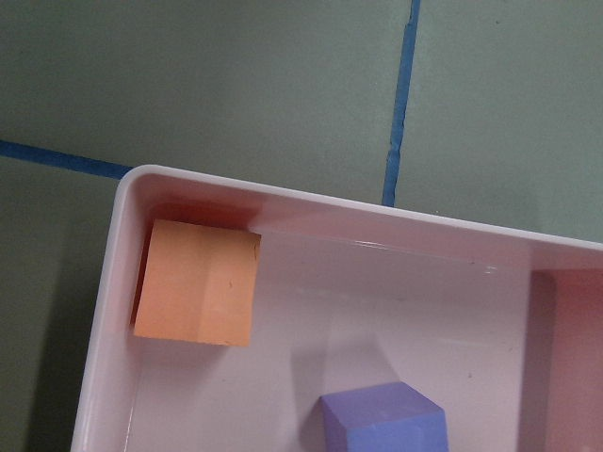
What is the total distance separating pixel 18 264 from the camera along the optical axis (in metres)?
0.278

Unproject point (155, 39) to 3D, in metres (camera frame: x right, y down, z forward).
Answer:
(-0.103, -0.134, 0.308)

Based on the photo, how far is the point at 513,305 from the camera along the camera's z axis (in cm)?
34.1

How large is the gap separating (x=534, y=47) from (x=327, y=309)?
0.926ft

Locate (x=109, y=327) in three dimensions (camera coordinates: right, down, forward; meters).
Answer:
(-0.090, 0.046, 0.205)

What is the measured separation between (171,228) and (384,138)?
179 millimetres

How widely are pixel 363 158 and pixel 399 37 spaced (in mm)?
104

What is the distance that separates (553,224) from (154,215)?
1.012ft

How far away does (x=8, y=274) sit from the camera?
276 millimetres

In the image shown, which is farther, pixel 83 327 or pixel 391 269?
pixel 391 269

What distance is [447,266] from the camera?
0.334m

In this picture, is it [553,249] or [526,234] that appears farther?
[553,249]

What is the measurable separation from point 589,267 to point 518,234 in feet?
0.369

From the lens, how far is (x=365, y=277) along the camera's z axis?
0.320 meters

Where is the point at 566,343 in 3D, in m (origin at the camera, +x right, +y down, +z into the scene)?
(0.205, 0.089, 0.338)

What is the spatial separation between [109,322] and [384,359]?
194 mm

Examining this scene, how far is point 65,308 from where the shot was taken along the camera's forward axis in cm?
28.1

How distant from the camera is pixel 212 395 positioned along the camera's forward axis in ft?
0.958

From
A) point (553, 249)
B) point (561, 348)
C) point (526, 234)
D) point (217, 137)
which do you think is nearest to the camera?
point (526, 234)

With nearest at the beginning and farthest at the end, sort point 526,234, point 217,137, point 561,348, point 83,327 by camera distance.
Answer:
point 526,234
point 83,327
point 217,137
point 561,348

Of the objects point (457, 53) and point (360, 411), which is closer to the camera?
point (360, 411)

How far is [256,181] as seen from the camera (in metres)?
0.312

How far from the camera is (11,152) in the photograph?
0.283 metres
